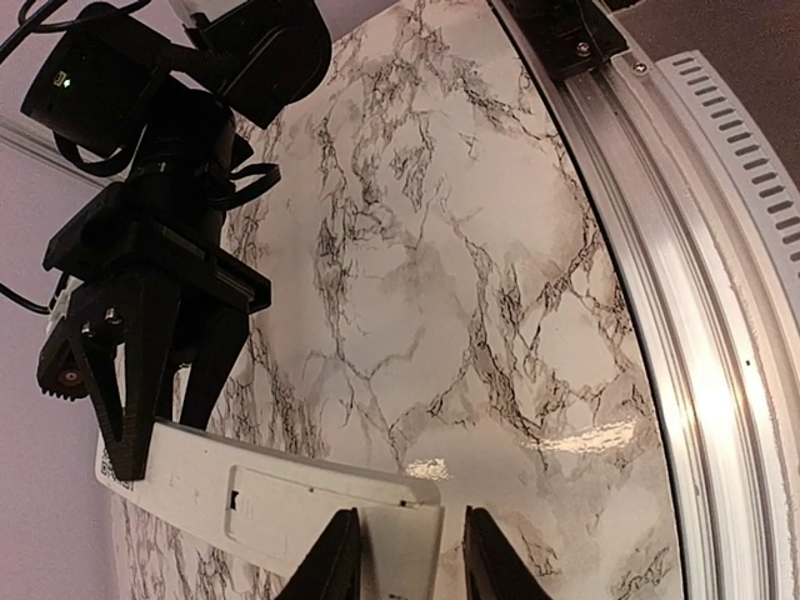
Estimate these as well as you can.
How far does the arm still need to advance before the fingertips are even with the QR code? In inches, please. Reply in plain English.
For the fingertips to be even with the QR code, the arm must advance 1.3 inches.
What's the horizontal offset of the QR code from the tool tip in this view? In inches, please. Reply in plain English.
For the fingers to line up with the QR code, the hand should shift 5.0 inches left.
